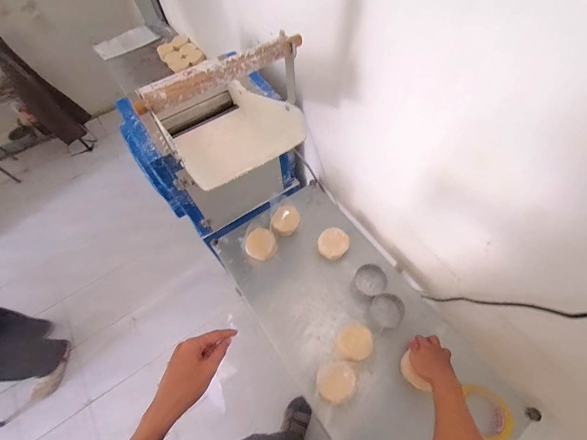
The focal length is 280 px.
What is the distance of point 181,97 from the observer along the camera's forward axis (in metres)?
0.386

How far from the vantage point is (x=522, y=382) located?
2.042 ft

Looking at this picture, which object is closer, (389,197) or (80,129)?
(389,197)

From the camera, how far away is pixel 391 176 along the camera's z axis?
65.4cm

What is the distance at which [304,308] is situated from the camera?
74.7 centimetres

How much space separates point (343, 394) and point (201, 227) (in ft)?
2.017

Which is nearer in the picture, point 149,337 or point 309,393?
point 309,393

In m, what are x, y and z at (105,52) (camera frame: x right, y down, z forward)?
(-0.935, -0.833, 1.397)

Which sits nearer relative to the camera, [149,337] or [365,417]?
[365,417]

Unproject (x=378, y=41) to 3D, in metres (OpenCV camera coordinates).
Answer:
(0.144, -0.303, 0.476)

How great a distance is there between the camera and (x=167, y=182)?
2.295ft

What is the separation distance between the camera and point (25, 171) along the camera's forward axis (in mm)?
2143

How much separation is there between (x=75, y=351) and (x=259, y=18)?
68.98 inches

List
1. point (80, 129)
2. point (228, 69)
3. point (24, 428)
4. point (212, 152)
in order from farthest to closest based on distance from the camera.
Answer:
point (80, 129), point (24, 428), point (212, 152), point (228, 69)

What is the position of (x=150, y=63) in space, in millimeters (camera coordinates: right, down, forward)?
(-728, -796, 1422)

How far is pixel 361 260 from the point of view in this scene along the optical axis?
0.804 m

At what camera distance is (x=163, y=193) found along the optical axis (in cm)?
73.3

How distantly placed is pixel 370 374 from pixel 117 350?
1332 millimetres

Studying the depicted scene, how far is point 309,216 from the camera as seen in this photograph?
876 mm

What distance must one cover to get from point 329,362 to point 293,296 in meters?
0.191

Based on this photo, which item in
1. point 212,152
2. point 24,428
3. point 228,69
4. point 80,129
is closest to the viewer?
point 228,69

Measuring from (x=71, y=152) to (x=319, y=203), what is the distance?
7.488 ft

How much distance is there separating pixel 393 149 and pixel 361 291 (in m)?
0.381
